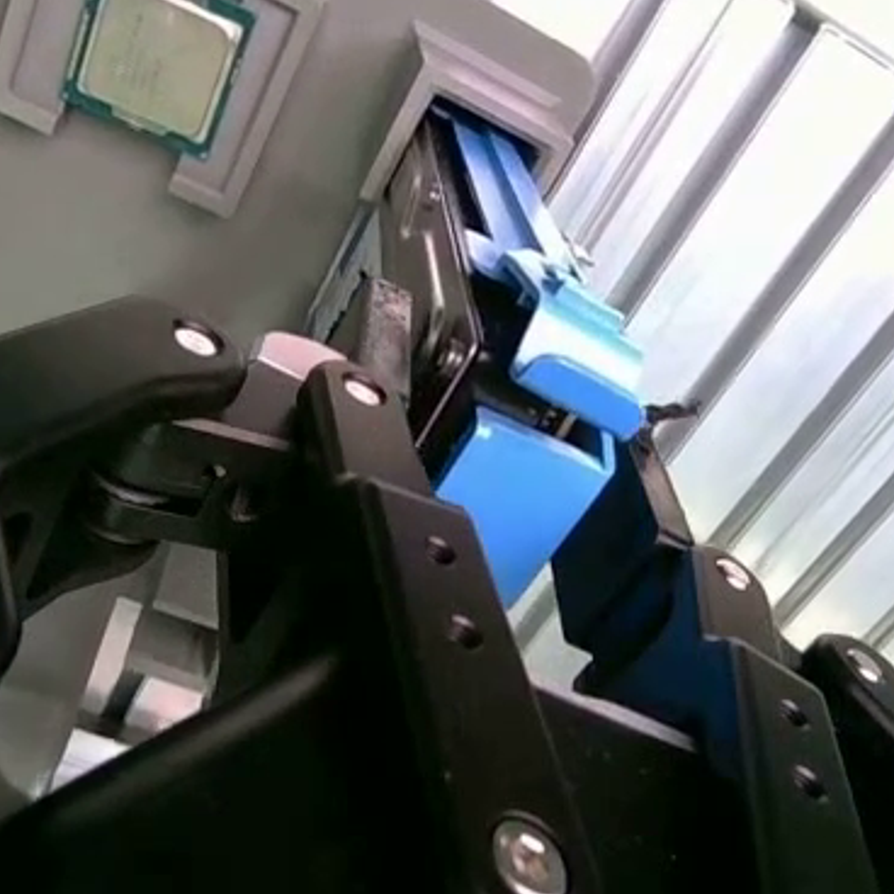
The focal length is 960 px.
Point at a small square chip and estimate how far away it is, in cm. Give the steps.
Position in the image: (159, 52)
Edge pixels: (84, 22), (231, 84)
Apparent size = sqrt((231 - 84)^2 + (84 - 22)^2) = 160 px
True size: about 3.6 cm
Distance from the camera = focal length * true size / apparent size = 960 * 3.6 / 160 = 21.6 cm
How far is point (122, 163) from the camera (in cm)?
25.1
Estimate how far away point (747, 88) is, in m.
0.254
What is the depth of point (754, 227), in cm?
27.3
